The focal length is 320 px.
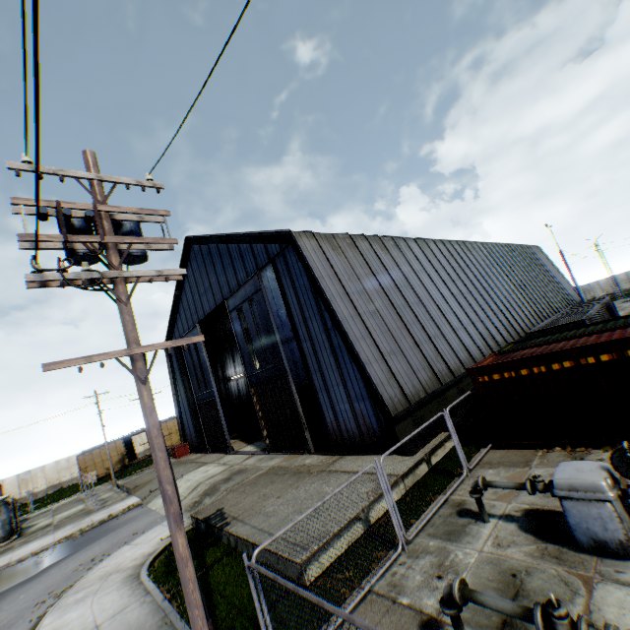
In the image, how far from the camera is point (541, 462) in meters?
9.55

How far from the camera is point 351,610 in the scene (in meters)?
6.35

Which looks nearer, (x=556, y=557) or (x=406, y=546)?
(x=556, y=557)

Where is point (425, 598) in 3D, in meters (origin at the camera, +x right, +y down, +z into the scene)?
(2.13, 5.46, 6.06)

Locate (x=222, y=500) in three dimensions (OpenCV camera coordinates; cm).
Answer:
(-408, 822, 1395)

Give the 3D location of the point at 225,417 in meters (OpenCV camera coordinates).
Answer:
(-9.91, 11.44, 35.03)

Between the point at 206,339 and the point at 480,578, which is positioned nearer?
the point at 480,578

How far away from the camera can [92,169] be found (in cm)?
581

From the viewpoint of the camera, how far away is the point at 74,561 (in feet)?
47.6

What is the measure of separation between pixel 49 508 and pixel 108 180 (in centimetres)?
3710

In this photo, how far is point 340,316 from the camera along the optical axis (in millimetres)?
14016

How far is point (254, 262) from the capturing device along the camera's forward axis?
61.3ft

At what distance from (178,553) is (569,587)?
6509mm

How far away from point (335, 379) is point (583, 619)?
11676mm

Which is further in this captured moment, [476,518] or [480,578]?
[476,518]

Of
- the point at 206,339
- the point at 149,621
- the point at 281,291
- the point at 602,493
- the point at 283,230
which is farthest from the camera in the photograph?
the point at 206,339

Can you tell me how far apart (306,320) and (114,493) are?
2394cm

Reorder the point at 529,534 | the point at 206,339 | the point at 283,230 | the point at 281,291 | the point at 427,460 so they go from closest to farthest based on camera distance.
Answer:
the point at 529,534, the point at 427,460, the point at 283,230, the point at 281,291, the point at 206,339

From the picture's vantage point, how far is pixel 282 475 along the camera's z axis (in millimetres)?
14688

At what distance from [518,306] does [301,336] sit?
21771 millimetres

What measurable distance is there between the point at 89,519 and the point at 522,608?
1013 inches

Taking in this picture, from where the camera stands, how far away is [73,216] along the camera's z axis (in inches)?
219

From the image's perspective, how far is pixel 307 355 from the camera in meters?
16.2
